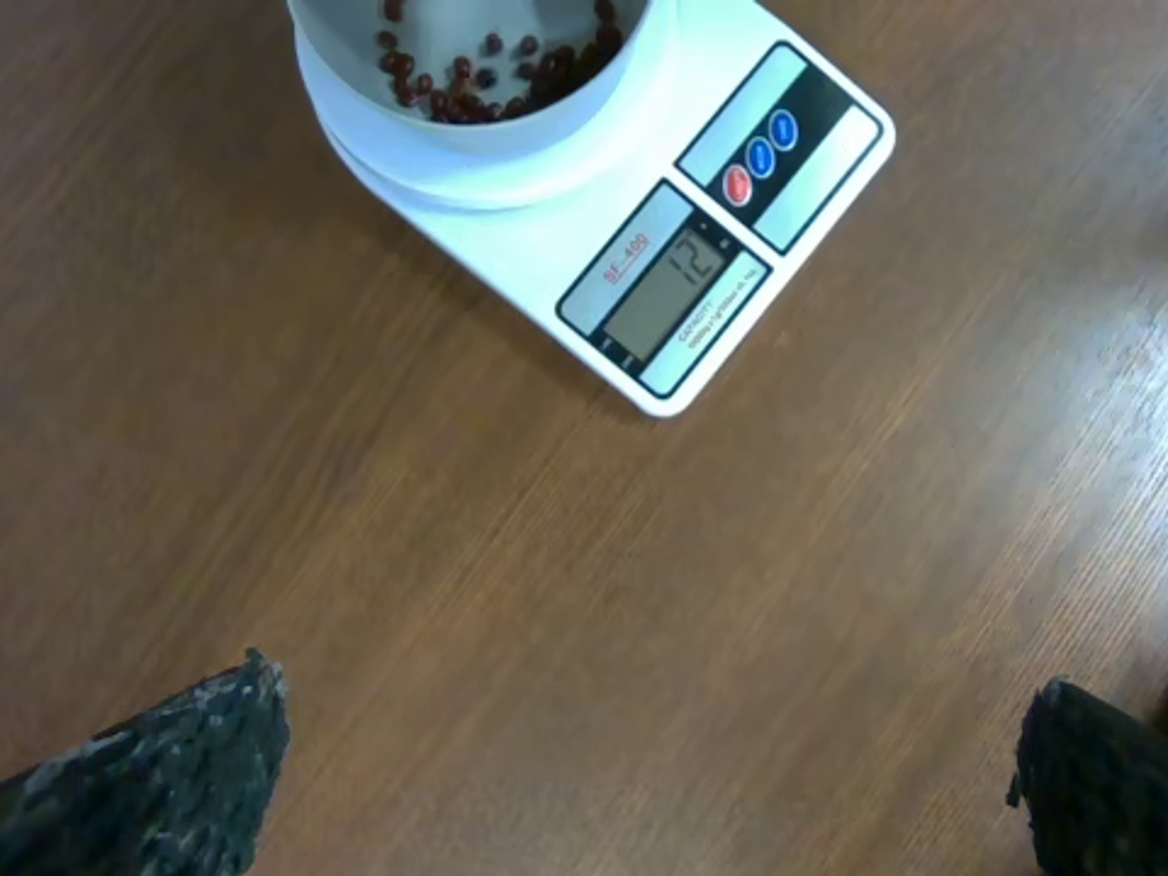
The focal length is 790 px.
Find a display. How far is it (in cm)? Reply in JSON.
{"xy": [689, 266], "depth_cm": 30.4}
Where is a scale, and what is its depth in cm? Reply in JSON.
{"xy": [641, 232], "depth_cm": 30.2}
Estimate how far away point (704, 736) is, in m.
0.304
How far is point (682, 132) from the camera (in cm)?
30.5
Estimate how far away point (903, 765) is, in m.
0.303
